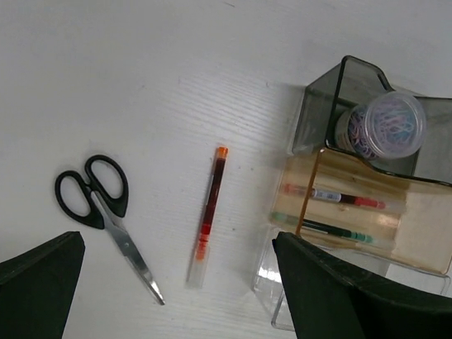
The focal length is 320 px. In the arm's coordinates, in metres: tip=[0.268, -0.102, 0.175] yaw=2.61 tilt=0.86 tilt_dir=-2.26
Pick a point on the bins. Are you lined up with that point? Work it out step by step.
Bins: at (425, 215)
Spot straight below the gripper: (155, 212)
Error right in the image ≈ 0.275 m
Error up in the image ≈ -0.008 m
Image right, in the arm's axes = (cos(yaw), sin(yaw)) = (cos(2.61), sin(2.61)) = (-0.862, 0.507)
Image up, in the arm's axes = (-sin(yaw), cos(yaw)) = (-0.507, -0.862)
Move = error right × image right + error up × image up = 0.275 × (-0.862, 0.507) + (-0.008) × (-0.507, -0.862) = (-0.233, 0.146) m
Target = tip + move = (0.268, -0.102) + (-0.233, 0.146) = (0.035, 0.044) m
Length of the move = √((-0.233)² + 0.146²) = 0.275 m
Lined up (within 0.02 m)? 0.275 ≥ 0.02, so no
